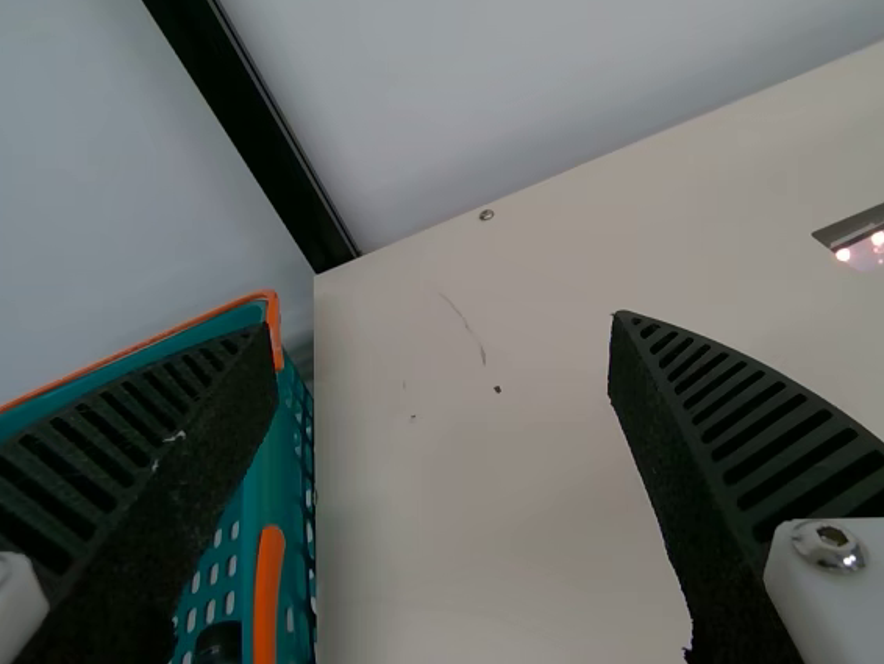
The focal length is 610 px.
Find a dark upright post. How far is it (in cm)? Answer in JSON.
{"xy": [245, 113], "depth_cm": 46.6}
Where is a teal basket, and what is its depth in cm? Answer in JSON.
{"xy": [295, 471], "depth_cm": 35.9}
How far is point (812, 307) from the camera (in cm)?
36.5
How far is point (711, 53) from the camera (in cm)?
56.7
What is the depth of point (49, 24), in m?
0.432
